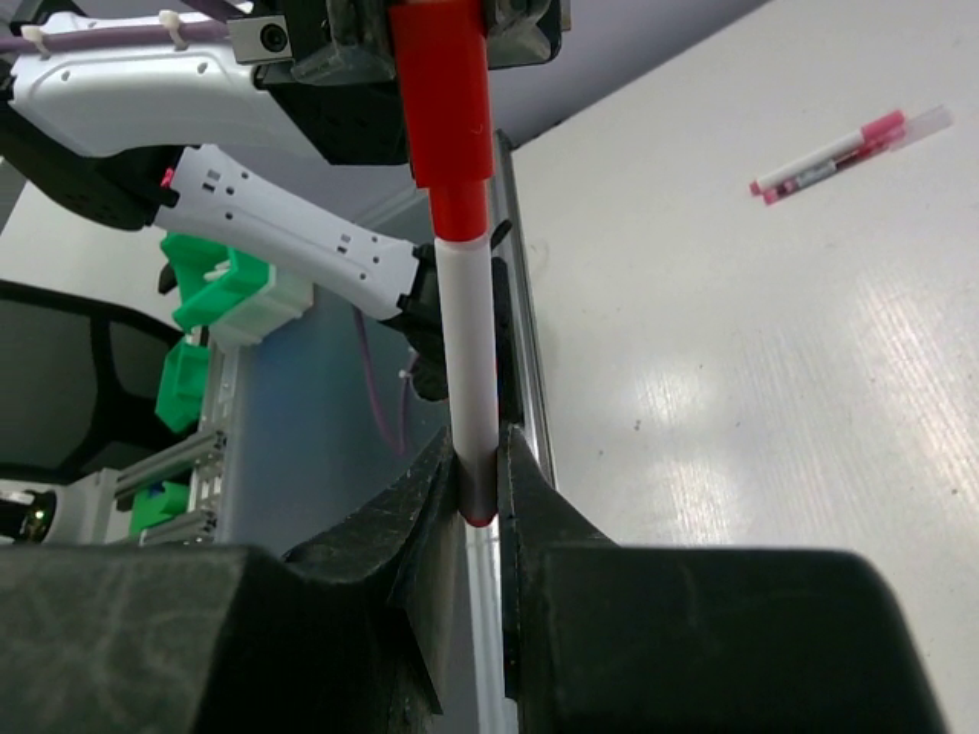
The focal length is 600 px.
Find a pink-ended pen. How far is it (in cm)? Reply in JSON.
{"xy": [878, 129], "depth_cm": 48.6}
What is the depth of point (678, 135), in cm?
60.6
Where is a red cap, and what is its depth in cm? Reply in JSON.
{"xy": [439, 37], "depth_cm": 7.3}
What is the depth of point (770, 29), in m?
0.586
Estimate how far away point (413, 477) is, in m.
0.104
